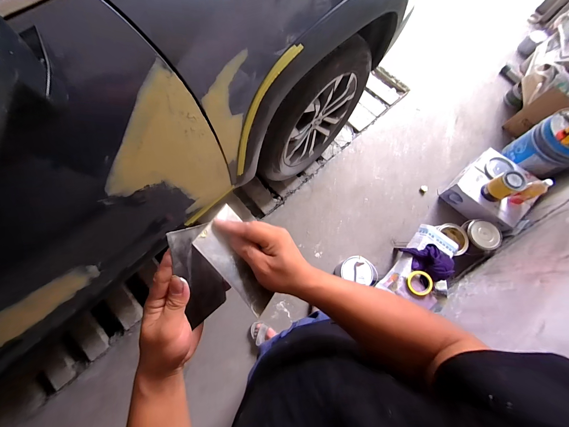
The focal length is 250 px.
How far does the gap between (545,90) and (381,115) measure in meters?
0.826

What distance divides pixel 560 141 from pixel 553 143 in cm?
3.0

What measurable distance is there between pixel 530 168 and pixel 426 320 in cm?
165.0

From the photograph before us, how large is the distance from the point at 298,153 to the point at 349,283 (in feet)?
3.394

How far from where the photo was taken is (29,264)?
102.4 cm

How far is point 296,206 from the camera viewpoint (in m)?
1.430

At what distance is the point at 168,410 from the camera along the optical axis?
28.2 centimetres

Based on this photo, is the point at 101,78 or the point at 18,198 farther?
the point at 18,198

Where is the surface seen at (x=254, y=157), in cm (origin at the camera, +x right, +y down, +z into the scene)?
(-11.2, -20.8, 91.1)

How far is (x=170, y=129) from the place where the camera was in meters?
0.549

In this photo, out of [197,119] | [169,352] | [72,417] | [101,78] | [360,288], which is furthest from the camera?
[72,417]

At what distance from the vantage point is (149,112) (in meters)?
0.493

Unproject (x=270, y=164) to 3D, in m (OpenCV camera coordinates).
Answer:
(-0.062, -0.214, 1.081)

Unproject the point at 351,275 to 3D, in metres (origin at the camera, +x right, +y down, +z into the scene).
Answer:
(0.315, 0.294, 1.155)

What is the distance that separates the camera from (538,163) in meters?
1.318

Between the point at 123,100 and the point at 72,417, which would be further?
the point at 72,417

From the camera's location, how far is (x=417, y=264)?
1.078m

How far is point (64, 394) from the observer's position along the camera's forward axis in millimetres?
1189

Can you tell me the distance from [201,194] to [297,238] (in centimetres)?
65.6

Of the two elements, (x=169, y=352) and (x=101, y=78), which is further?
(x=101, y=78)

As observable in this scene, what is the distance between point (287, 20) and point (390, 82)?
0.876 m

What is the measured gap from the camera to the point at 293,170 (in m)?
1.358

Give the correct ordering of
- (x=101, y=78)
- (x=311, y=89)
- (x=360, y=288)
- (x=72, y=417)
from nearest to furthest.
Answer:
(x=360, y=288), (x=101, y=78), (x=311, y=89), (x=72, y=417)
